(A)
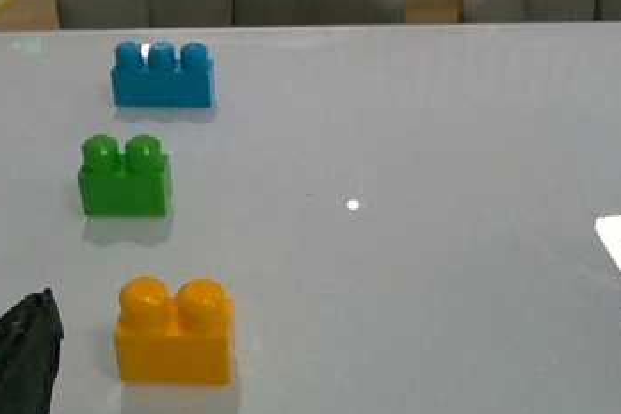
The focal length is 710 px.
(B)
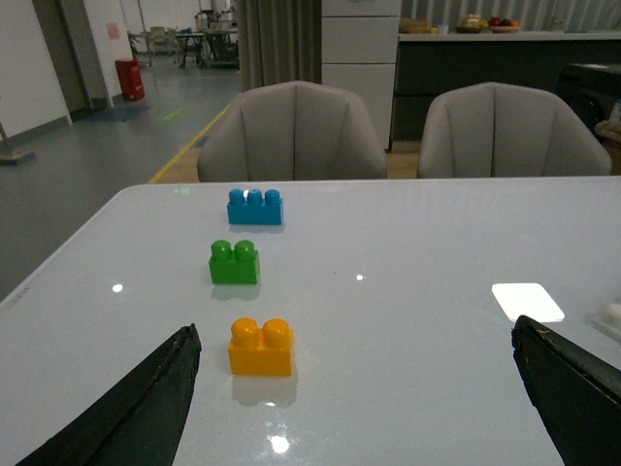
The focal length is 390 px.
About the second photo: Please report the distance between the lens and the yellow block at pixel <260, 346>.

38.5 cm

